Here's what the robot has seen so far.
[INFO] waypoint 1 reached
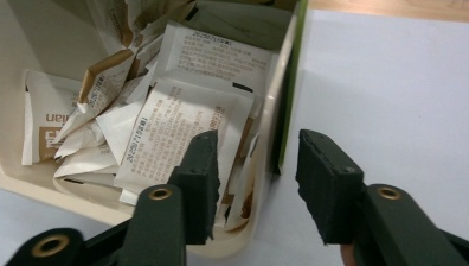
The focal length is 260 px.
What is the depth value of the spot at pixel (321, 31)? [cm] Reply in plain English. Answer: I'd say 27.7 cm.
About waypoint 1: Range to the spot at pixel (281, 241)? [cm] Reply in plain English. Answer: About 15.3 cm.
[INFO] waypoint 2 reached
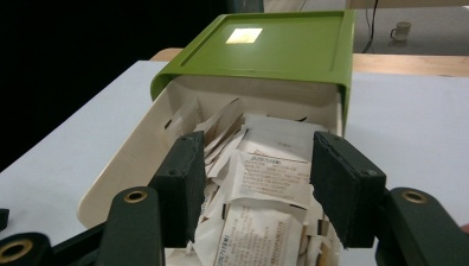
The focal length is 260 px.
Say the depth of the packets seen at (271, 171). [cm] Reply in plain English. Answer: 17.4 cm.
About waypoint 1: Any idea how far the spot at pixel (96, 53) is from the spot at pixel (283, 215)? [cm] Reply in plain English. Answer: Somewhere around 16.1 cm.
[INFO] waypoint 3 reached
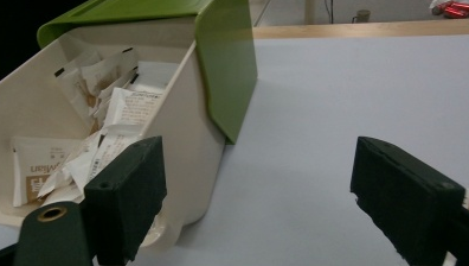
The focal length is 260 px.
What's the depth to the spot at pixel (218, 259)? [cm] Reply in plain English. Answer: Maybe 17.9 cm.
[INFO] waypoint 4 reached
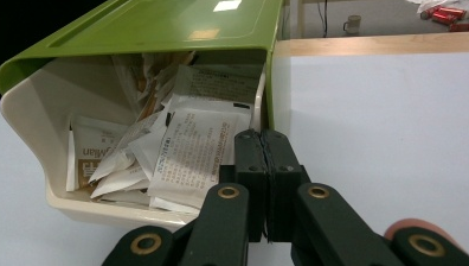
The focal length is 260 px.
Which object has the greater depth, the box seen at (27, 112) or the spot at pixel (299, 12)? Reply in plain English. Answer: That would be the spot at pixel (299, 12).
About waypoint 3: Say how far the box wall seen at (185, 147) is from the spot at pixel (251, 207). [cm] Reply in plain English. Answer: My estimate is 7.8 cm.
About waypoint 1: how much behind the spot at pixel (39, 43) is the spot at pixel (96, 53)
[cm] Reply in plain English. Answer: Roughly 3.3 cm farther from the camera.
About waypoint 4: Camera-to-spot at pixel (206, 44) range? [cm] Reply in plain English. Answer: Depth: 11.2 cm.
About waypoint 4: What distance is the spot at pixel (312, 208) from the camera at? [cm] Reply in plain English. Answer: Close to 6.4 cm.
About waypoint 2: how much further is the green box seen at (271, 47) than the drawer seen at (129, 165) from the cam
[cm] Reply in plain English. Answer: I'd say 3.5 cm.
